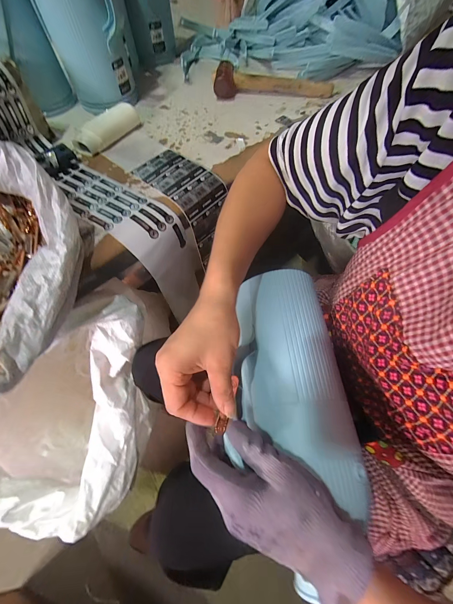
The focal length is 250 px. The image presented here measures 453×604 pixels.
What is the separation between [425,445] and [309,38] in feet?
3.104

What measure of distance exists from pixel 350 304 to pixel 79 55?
681 mm

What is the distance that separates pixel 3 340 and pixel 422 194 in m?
0.450

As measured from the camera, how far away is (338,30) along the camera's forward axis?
57.9cm

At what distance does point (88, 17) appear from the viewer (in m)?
0.432

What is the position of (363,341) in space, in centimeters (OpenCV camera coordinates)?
(16.3, 4.7, 29.3)

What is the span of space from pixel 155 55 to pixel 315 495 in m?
0.956

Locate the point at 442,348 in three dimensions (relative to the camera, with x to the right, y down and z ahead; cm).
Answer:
(16.6, 3.6, 18.9)

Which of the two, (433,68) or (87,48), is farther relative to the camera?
(87,48)

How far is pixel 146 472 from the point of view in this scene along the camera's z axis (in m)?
0.711

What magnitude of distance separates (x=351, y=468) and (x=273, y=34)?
0.997 m

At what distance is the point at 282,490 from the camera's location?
0.189 m

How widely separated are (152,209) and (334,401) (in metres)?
0.388

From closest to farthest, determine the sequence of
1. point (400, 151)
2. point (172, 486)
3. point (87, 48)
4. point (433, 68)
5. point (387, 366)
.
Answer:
point (433, 68)
point (400, 151)
point (387, 366)
point (172, 486)
point (87, 48)

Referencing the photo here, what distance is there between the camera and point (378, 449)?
0.330 metres

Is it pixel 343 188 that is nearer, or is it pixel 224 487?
pixel 224 487

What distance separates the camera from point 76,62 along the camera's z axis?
49.2 cm

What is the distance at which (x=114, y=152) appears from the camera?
0.493m

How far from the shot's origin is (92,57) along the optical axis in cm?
48.0

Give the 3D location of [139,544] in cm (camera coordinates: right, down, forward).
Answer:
(-22.1, 61.2, 61.9)

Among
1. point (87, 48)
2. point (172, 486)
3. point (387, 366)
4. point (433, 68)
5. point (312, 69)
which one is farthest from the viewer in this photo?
point (312, 69)

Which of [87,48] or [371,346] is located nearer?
[371,346]

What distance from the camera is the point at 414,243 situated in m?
0.231
